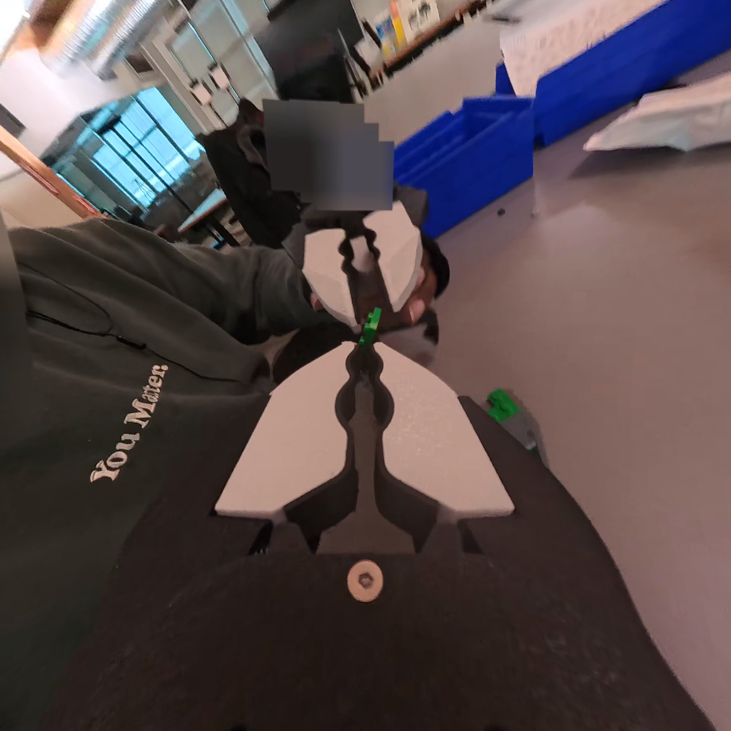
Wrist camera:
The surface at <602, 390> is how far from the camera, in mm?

around 246 millimeters

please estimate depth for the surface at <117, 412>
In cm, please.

around 25.8 centimeters

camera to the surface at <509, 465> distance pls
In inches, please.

around 2.9 inches

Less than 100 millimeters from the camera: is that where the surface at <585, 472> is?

no

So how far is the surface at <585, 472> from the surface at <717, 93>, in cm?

around 48.6 centimeters

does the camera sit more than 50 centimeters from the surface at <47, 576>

no

